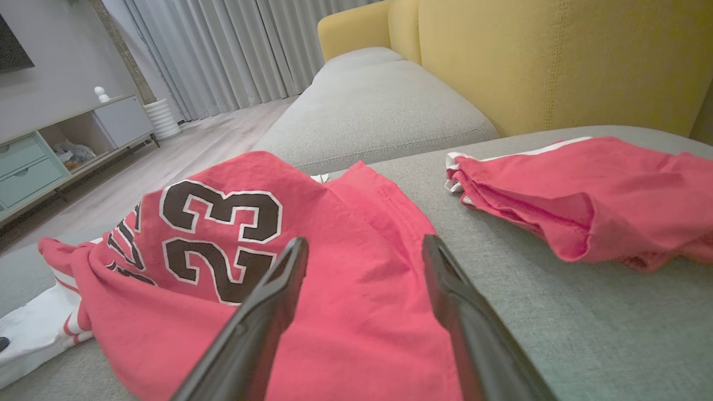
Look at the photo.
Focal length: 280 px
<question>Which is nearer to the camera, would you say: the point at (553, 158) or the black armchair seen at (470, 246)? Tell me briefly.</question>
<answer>I'd need a view that shows the black armchair, and this one doesn't.</answer>
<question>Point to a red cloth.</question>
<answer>(350, 280)</answer>
